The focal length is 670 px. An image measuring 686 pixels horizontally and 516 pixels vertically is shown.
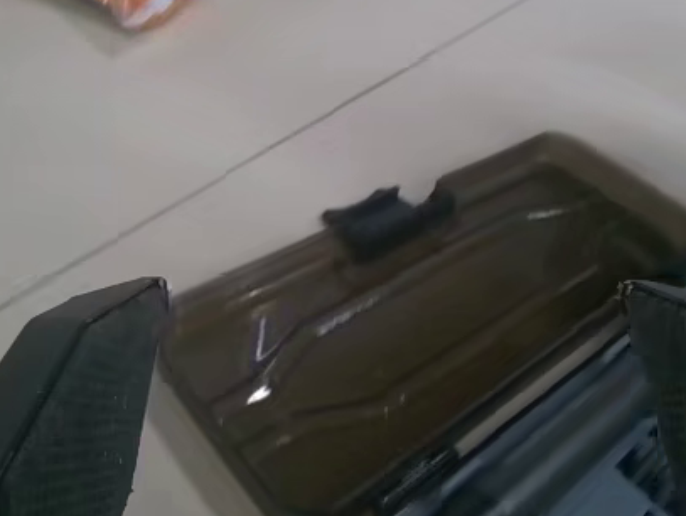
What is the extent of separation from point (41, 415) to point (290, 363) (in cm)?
13.4

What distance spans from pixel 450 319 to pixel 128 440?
0.147 metres

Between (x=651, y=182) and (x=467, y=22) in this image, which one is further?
(x=467, y=22)

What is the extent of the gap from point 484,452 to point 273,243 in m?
0.107

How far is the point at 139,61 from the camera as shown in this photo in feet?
1.056

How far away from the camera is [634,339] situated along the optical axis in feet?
0.331

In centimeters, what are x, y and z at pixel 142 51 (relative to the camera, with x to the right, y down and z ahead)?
(-10.0, -10.3, 32.9)

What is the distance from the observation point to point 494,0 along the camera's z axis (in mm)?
428

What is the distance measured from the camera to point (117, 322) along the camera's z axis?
8.0 cm

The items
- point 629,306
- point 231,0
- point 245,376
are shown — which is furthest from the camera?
point 231,0

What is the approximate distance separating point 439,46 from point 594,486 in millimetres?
266

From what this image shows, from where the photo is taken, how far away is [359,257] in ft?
0.755

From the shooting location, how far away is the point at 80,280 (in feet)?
0.711

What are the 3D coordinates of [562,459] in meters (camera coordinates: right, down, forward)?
(0.057, 0.053, 0.174)

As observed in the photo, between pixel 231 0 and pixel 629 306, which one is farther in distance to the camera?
pixel 231 0

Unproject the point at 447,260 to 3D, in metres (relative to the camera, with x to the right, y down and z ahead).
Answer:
(0.037, 0.001, 0.234)

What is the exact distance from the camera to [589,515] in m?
0.165

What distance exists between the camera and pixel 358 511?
167 mm

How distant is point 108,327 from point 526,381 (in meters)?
0.153

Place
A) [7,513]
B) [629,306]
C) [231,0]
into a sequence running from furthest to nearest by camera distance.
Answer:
[231,0], [629,306], [7,513]

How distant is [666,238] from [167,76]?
0.230 m

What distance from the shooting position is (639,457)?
0.178 meters

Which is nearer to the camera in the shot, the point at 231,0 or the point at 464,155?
the point at 464,155
